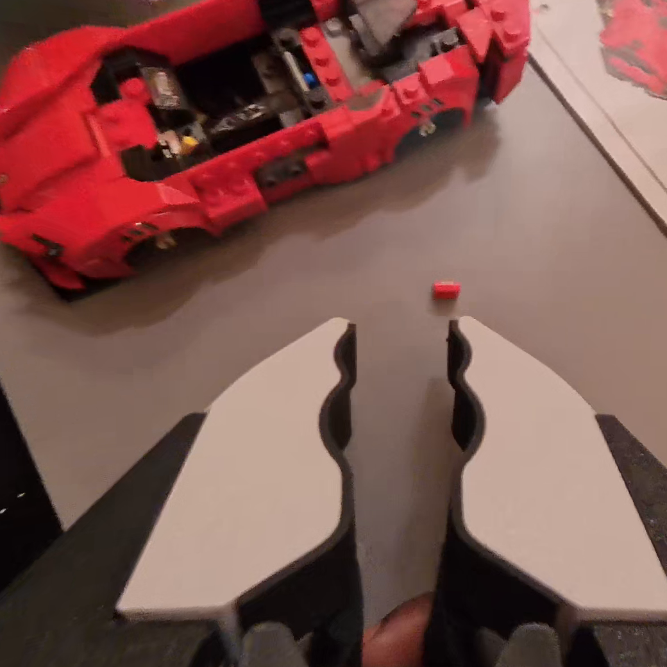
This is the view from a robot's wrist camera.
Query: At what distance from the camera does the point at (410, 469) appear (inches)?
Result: It's 5.8 in away.
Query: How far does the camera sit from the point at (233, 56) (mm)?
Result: It's about 185 mm away.
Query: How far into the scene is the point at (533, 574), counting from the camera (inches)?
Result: Approximately 2.5 in.
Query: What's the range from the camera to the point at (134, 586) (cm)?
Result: Around 6.8 cm.
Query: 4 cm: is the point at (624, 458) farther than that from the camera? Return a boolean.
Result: true
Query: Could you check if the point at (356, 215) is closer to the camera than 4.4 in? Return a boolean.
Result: false
